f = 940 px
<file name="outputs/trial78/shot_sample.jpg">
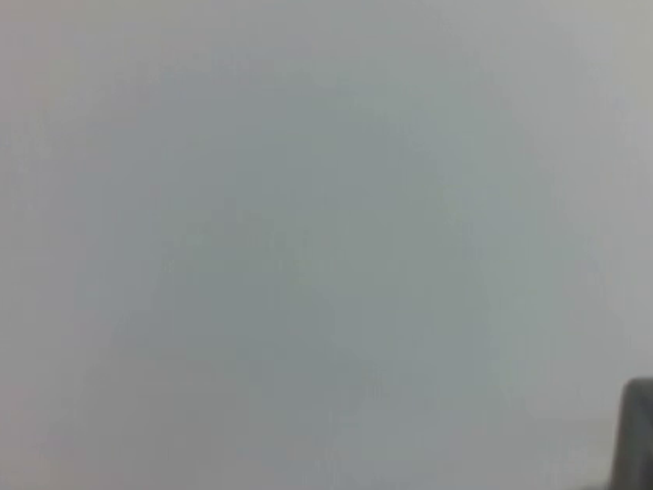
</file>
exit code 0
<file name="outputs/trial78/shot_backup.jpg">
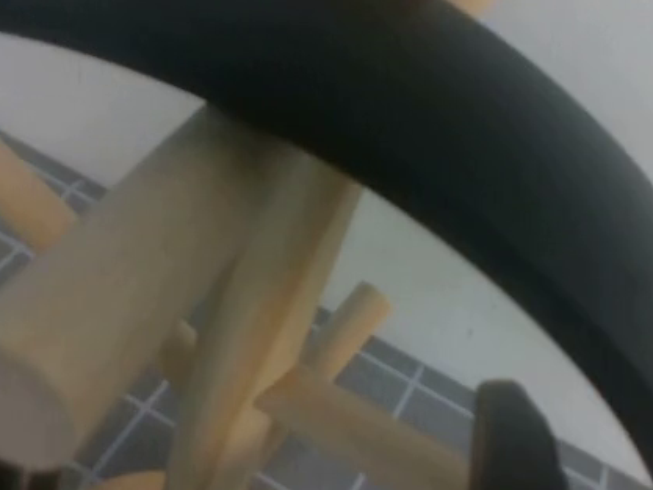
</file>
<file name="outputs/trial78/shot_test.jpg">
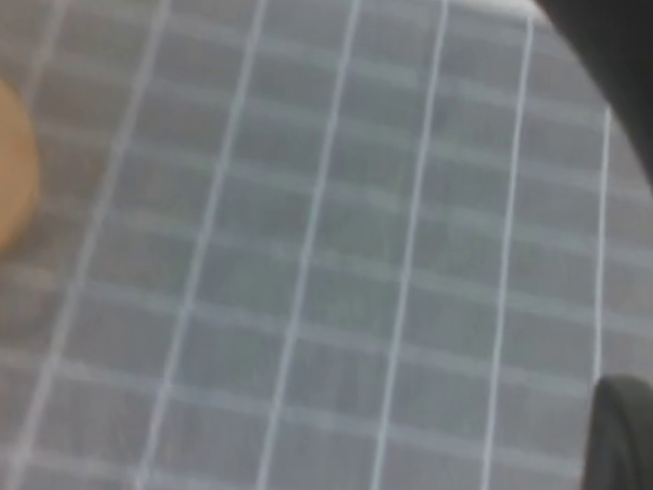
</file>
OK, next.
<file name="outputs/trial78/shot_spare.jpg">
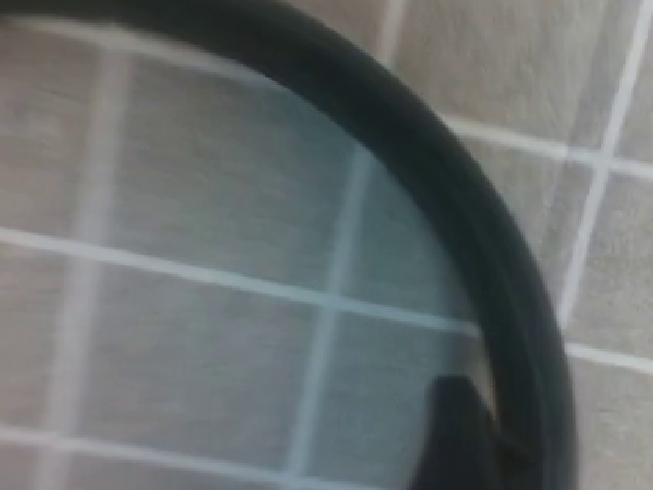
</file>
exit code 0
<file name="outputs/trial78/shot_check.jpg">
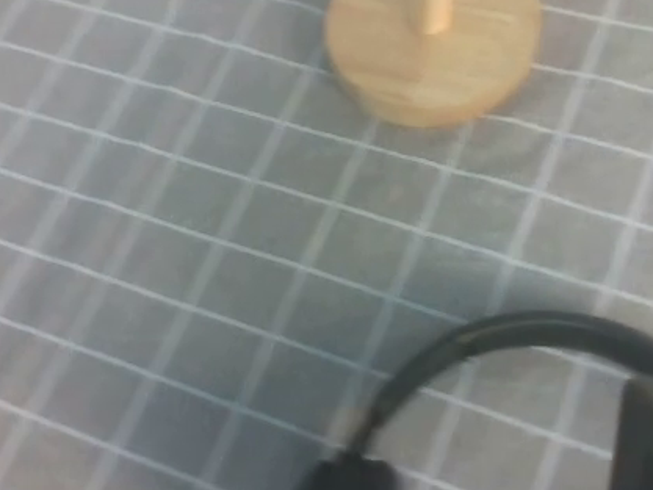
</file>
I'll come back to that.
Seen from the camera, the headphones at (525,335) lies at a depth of 0.448 metres.
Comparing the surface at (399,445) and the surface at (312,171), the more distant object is the surface at (312,171).
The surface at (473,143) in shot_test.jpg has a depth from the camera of 0.495 metres.
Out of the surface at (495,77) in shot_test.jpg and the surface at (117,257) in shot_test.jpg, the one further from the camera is the surface at (495,77) in shot_test.jpg.
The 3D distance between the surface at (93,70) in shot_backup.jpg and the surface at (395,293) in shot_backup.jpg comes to 0.183 metres.
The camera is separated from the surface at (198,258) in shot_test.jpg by 0.437 metres.
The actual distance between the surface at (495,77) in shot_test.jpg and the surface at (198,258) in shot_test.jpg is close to 0.197 metres.
